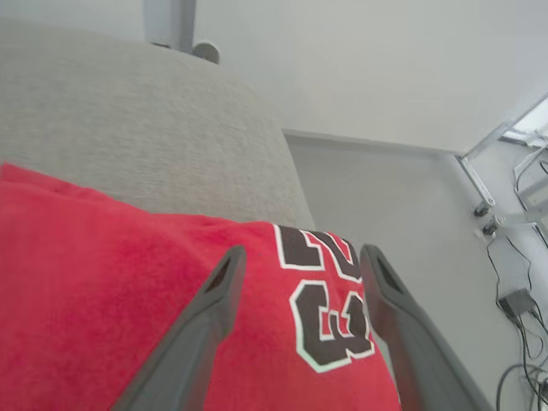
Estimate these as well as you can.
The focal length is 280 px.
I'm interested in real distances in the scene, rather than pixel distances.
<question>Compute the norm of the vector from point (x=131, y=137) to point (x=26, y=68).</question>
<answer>4.3 inches</answer>
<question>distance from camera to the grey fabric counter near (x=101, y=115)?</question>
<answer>9.1 inches</answer>
